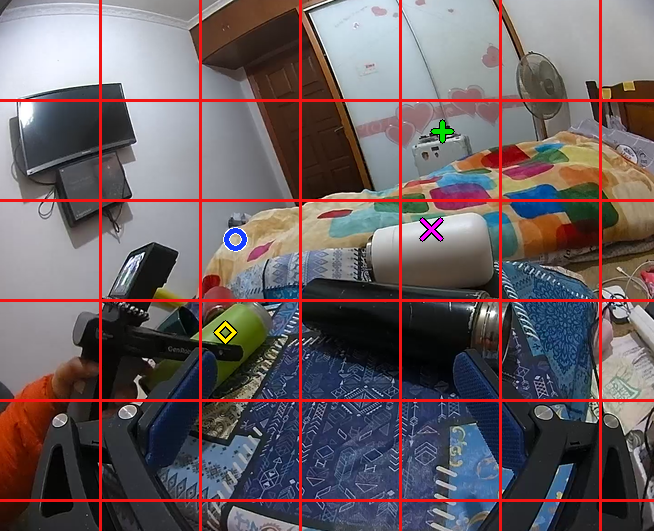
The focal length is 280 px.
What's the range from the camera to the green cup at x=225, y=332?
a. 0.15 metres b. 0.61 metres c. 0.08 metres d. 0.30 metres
d
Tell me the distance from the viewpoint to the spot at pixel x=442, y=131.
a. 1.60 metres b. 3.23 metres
a
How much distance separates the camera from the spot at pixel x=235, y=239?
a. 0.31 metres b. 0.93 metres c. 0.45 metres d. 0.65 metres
b
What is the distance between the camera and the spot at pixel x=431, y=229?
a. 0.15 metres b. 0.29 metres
b
